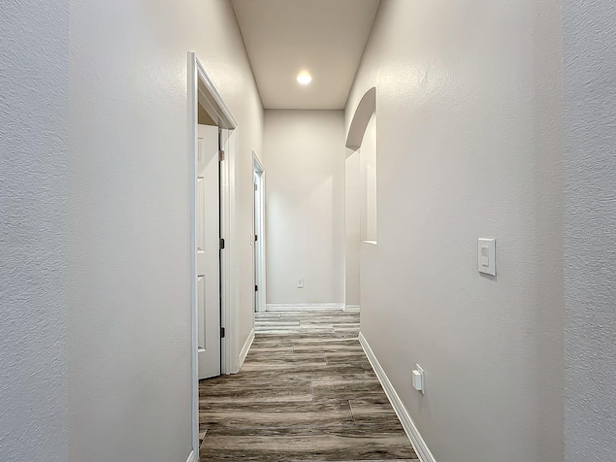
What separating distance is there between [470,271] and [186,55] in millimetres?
1515

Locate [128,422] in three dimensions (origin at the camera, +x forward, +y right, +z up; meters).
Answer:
(1.11, -0.56, -0.60)

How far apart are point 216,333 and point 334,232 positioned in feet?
8.54

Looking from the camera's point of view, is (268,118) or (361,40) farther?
(268,118)

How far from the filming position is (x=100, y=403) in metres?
0.96

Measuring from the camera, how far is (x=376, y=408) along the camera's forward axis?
221 cm

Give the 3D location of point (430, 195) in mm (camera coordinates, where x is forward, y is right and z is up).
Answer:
(1631, 558, 161)

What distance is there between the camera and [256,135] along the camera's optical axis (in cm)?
405

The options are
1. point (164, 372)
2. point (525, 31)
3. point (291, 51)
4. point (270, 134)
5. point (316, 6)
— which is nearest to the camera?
point (525, 31)

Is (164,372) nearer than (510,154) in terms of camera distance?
No

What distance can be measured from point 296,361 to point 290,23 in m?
2.77

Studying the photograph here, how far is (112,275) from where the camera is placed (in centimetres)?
101

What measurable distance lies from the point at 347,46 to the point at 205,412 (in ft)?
10.1

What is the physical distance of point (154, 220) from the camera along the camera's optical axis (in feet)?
4.24

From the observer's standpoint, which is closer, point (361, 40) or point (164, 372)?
point (164, 372)

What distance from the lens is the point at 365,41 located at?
3.10 metres

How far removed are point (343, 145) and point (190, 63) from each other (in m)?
3.41

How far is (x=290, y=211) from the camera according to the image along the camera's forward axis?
4.93 metres

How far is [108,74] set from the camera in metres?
0.99

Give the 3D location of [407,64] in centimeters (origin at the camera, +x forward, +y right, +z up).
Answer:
(194, 54, 90)

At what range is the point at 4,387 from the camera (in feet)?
1.61

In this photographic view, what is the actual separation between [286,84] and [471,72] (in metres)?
3.14

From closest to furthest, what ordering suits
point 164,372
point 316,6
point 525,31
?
point 525,31 → point 164,372 → point 316,6
